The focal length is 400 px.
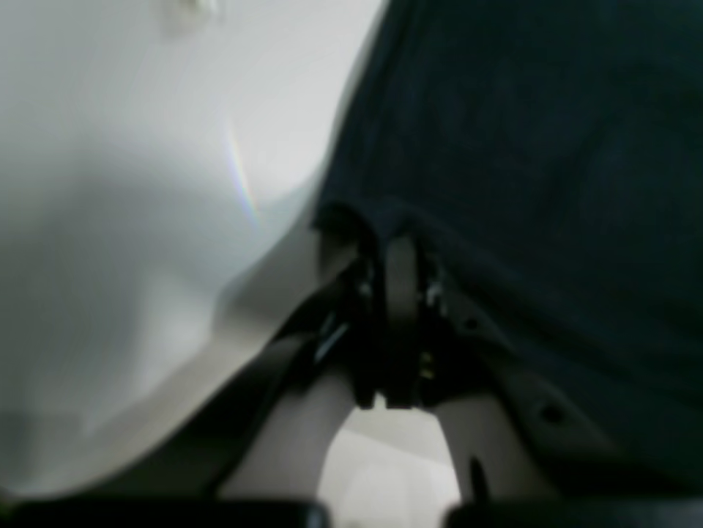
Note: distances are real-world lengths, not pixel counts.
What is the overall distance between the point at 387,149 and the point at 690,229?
0.159 m

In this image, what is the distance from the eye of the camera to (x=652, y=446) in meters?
0.164

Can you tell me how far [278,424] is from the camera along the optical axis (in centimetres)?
6.4

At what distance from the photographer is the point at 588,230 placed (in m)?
0.181

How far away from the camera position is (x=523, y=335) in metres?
0.168

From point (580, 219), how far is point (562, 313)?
0.048 m

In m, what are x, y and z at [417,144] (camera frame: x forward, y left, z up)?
(0.186, -0.031, 0.057)

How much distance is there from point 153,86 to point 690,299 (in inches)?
10.91

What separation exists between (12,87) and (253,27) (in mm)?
112

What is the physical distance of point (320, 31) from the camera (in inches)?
8.52

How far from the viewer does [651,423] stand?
0.541 ft

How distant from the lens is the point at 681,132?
0.647 ft

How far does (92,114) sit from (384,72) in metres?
0.136

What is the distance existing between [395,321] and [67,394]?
0.487 feet

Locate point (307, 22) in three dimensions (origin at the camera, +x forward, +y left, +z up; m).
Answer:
(0.217, 0.023, 0.129)

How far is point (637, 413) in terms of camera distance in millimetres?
165

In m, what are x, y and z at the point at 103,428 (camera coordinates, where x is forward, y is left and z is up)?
(0.167, 0.098, -0.065)

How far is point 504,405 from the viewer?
2.41 inches
